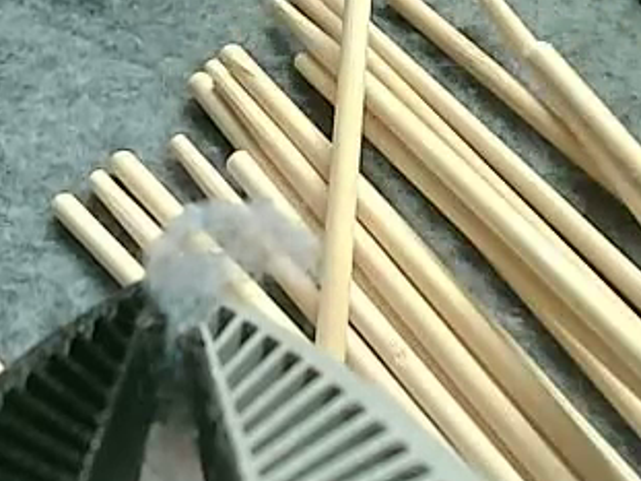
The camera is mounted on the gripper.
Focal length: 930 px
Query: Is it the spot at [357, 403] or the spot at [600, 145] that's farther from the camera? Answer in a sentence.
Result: Comparing the spot at [600, 145] and the spot at [357, 403], the more distant object is the spot at [600, 145].
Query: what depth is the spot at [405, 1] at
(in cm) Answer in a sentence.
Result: From the lens, the spot at [405, 1] is about 21.9 cm away.
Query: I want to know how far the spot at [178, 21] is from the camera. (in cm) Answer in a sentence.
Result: Seen from the camera, the spot at [178, 21] lies at a depth of 21.6 cm.
